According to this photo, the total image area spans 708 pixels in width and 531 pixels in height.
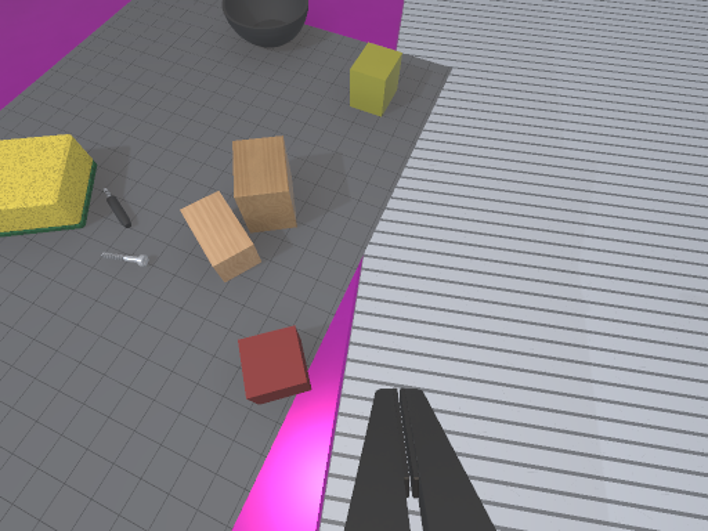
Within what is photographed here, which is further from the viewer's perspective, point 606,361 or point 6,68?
point 606,361

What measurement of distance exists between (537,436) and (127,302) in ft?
3.789

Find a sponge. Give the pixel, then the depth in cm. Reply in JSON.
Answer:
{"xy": [44, 184], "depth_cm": 29.6}

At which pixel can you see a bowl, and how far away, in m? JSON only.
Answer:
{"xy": [266, 17], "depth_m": 0.447}

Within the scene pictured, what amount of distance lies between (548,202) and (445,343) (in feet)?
2.341

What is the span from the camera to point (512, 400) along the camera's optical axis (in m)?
1.121

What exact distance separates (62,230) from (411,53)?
1.862 meters

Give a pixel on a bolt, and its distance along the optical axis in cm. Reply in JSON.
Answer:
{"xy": [125, 257], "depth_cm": 30.5}

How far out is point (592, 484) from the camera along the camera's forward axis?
102.9 cm

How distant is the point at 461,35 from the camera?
187.1 centimetres

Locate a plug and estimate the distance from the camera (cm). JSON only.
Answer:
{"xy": [118, 209], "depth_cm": 32.3}

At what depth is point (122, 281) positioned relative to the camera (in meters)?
0.303

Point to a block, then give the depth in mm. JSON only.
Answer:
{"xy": [274, 365], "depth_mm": 239}

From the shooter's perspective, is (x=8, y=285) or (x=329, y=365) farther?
(x=8, y=285)

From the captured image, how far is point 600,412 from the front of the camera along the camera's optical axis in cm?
111.1

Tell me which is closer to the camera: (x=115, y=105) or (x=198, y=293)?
(x=198, y=293)

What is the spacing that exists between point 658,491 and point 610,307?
1.746 ft

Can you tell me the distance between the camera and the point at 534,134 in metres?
1.588

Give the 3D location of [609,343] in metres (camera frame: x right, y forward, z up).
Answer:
(0.822, 1.202, -0.252)

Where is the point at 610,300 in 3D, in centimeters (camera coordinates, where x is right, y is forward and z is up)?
(87.0, 126.6, -12.0)

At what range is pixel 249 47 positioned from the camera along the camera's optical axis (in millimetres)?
432

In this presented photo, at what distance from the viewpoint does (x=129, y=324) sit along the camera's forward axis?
0.288 m
